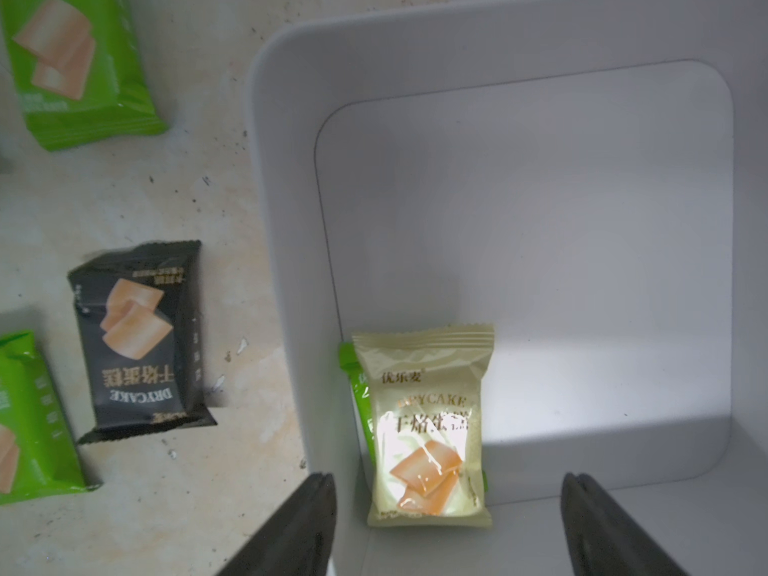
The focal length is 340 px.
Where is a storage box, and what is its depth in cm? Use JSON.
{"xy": [600, 166], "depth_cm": 14.5}
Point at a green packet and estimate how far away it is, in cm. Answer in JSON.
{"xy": [64, 14], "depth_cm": 12.6}
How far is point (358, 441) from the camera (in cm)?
15.9
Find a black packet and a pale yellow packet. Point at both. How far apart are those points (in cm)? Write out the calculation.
Black packet: at (134, 288), depth ≈ 14.1 cm
Pale yellow packet: at (425, 369), depth ≈ 12.2 cm
Offset across the image ≈ 12.5 cm
Depth offset = 14.1 − 12.2 = 1.9 cm
Straight-line distance = √(offset across the image² + depth offset²) = √(12.5² + 1.9²) = 12.6 cm
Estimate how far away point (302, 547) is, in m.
0.073
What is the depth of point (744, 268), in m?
0.146
